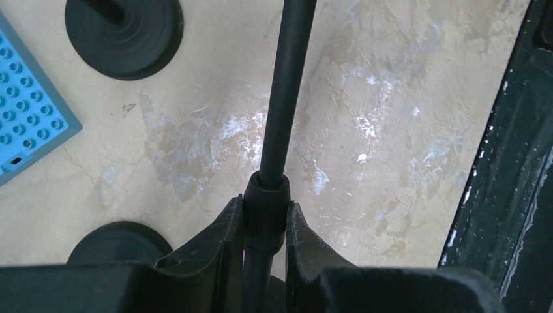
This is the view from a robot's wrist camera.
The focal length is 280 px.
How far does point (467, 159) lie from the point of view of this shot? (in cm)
27.8 centimetres
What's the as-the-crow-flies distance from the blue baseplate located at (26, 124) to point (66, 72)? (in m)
0.063 metres
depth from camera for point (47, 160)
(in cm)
28.2 centimetres
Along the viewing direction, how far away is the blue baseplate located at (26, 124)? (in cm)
26.2 centimetres
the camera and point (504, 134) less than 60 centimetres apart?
Yes
